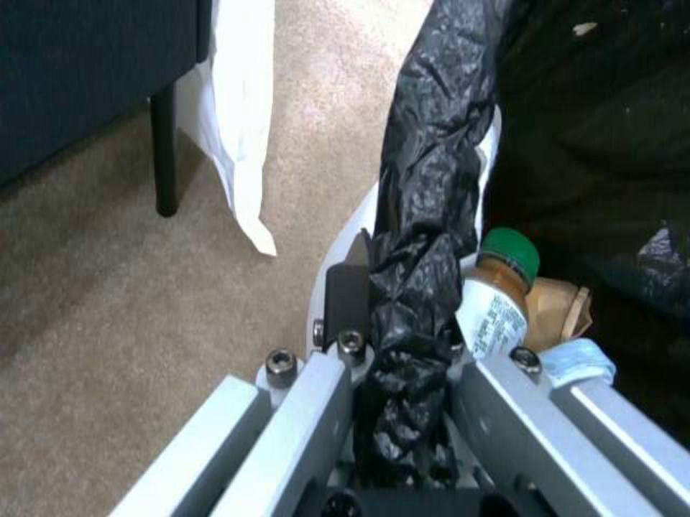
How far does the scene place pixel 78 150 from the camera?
452mm

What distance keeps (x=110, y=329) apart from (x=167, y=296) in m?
0.065

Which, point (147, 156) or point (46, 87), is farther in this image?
point (147, 156)

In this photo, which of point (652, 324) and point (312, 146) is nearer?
point (652, 324)

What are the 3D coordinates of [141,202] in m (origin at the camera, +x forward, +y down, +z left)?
(0.459, -0.055, 0.267)

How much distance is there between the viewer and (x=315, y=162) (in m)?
0.607

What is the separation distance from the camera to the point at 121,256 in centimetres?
42.5

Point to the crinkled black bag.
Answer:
(431, 179)

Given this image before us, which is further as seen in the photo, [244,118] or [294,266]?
[294,266]

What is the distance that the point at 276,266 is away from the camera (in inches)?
19.70

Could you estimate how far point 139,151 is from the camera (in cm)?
48.5

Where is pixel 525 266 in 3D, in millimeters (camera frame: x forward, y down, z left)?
(230, 4, -120)

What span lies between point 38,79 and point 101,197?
0.845 feet

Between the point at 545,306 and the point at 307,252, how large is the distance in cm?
34.9

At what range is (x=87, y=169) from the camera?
17.61 inches

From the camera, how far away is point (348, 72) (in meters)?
0.745

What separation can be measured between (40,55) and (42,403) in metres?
0.268

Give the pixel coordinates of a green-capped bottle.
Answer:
[503, 287]

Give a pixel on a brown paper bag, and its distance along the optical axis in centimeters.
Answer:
[560, 312], 24.2 centimeters
